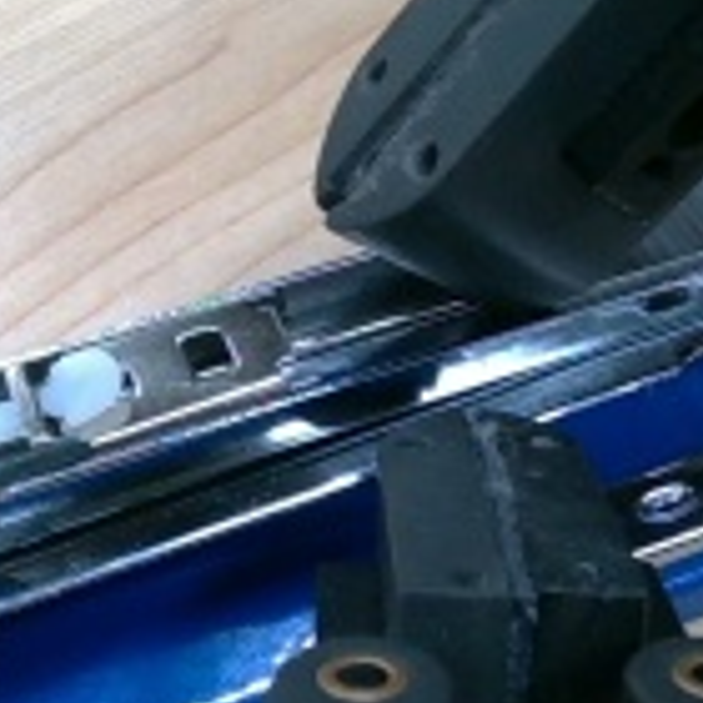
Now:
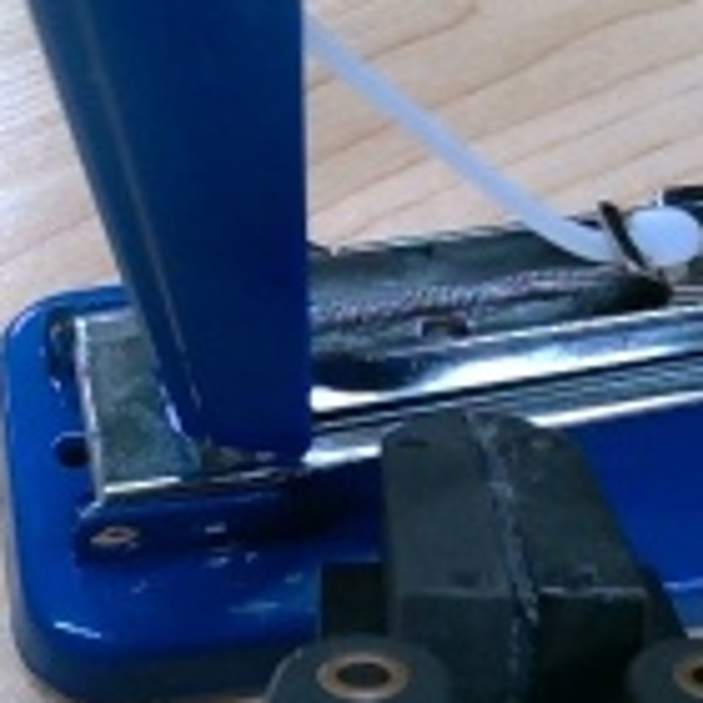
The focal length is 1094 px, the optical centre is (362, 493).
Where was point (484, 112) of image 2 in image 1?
[234, 155]
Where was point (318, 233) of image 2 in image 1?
[54, 320]
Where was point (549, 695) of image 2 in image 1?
on the gripper
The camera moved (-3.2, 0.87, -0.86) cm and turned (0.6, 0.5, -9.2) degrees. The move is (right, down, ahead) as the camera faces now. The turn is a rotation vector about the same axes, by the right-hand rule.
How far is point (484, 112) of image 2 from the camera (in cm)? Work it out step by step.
In image 1: (234, 155)
Lens distortion: small
Without the rotation = (234, 155) rotated by (-0.6, -0.5, 9.2) degrees = (279, 150)
Shift in x = 279 - 484 = -205 px
Pixels from centre = 279 - 362 = -83 px
Depth = (focal length · move right - pixels from centre · move ahead) / shift = (1094 · (-3.2) - (-83) · (-0.86)) / (-205) = (-3500.8 - 71.38) / (-205) = -3572.18 / (-205) = 17.4 cm
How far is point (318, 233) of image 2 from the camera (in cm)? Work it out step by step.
In image 1: (54, 320)
Lens distortion: small
Without the rotation = (54, 320) rotated by (-0.6, -0.5, 9.2) degrees = (75, 284)
Shift in x = 75 - 318 = -243 px
Pixels from centre = 75 - 362 = -287 px
Depth = (focal length · move right - pixels from centre · move ahead) / shift = (1094 · (-3.2) - (-287) · (-0.86)) / (-243) = (-3500.8 - 246.82) / (-243) = -3747.62 / (-243) = 15.4 cm
